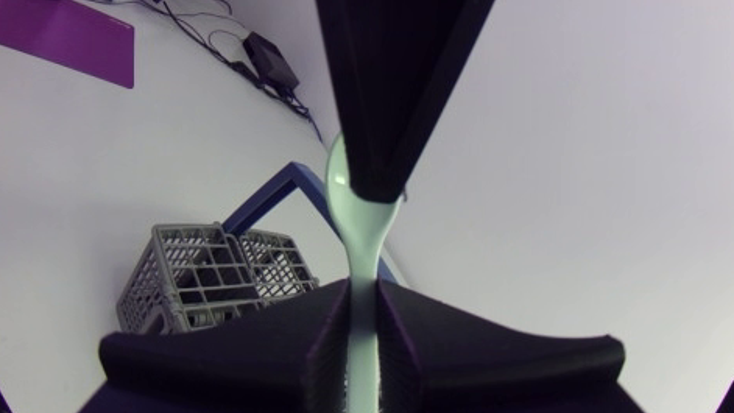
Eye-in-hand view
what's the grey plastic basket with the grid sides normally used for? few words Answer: Holding cutlery in a dishwasher
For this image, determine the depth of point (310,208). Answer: approximately 67.2 cm
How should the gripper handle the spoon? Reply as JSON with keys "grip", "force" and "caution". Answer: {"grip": "pinch the handle between the jaws", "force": "light to moderate, just enough to stop slipping", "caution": "avoid knocking the bowl end against nearby objects"}
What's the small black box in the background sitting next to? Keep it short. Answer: Some dark cables
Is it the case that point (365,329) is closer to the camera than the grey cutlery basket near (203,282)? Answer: yes
